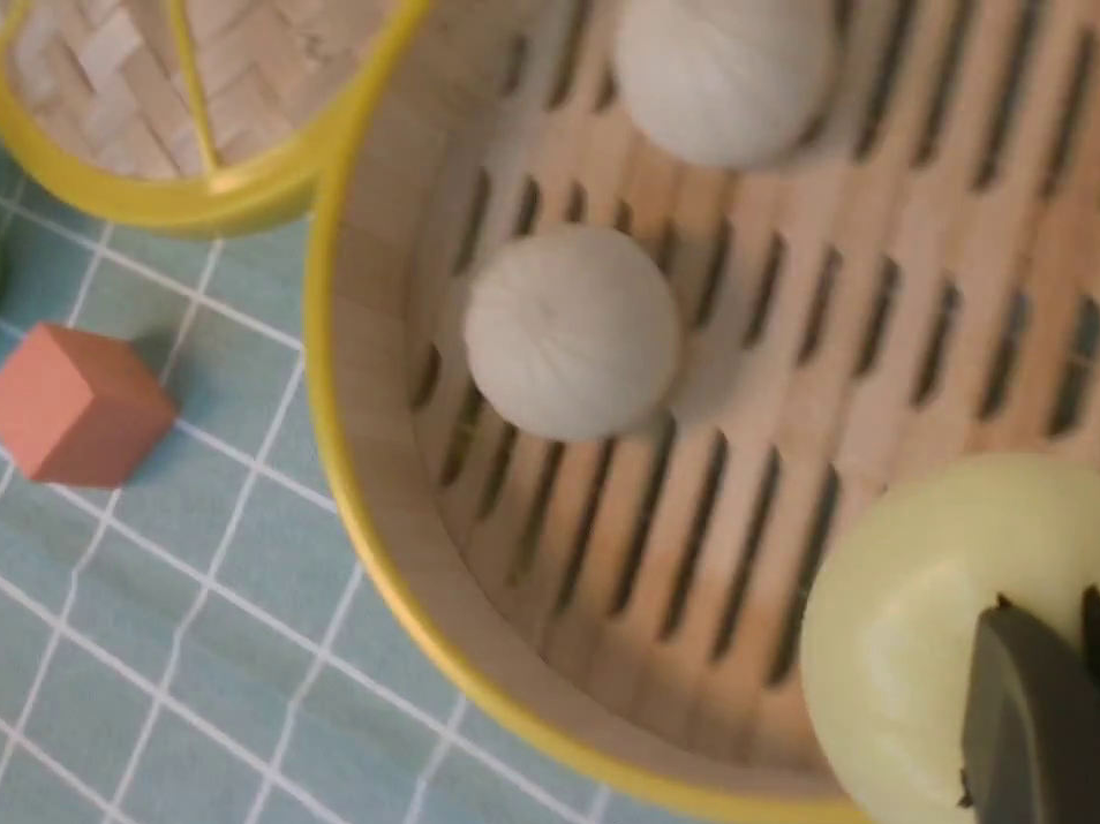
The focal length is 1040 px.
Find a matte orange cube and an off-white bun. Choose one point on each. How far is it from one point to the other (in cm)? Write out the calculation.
Matte orange cube: at (77, 407), depth ≈ 32.9 cm
Off-white bun: at (570, 318), depth ≈ 23.1 cm
Gap in the image plane ≈ 16.1 cm
Depth gap = 32.9 - 23.1 = 9.8 cm
Straight-line distance = sqrt(gap in the image plane^2 + depth gap^2) = sqrt(16.1^2 + 9.8^2) = 18.8 cm
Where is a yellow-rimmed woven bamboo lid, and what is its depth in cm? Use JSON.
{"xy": [159, 99], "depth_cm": 34.7}
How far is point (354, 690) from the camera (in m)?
0.32
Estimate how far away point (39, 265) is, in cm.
39.5
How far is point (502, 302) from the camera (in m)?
0.23
